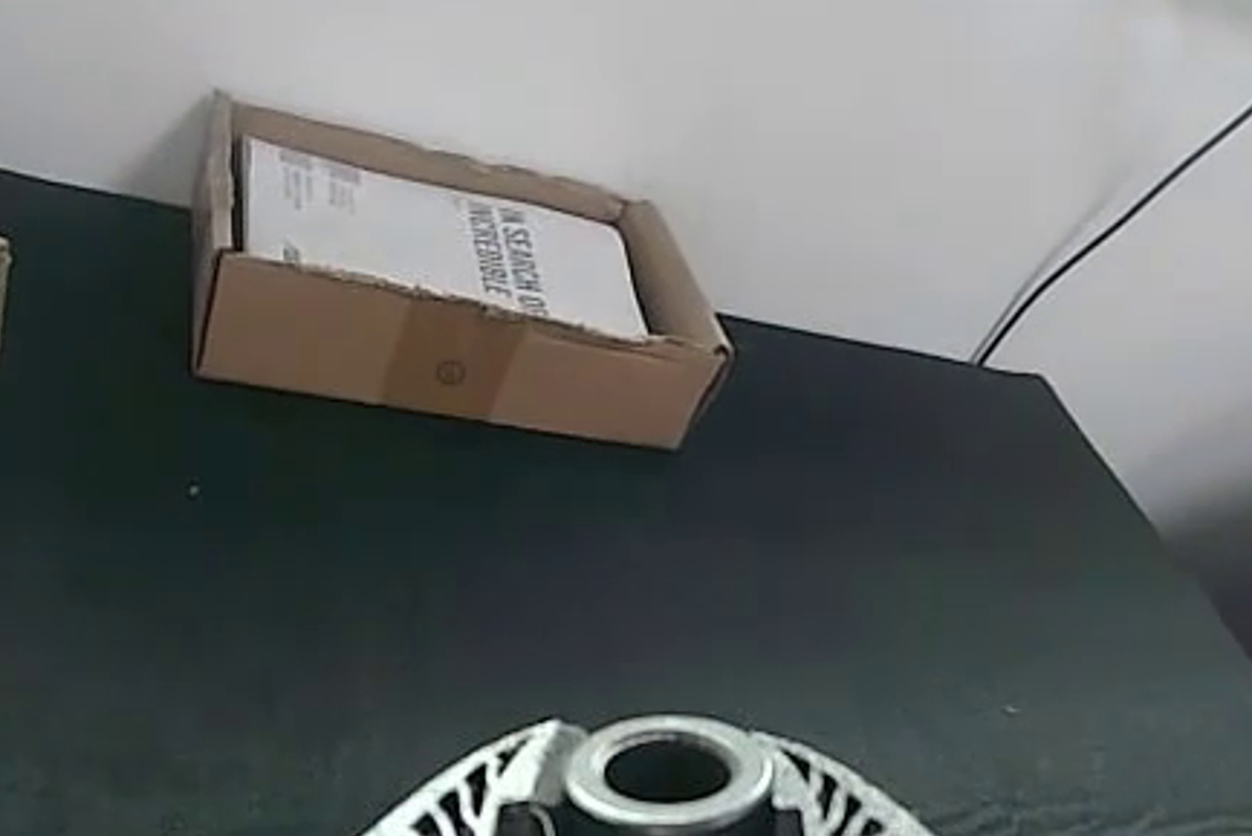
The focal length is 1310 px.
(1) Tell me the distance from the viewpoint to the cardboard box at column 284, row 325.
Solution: about 0.451 m
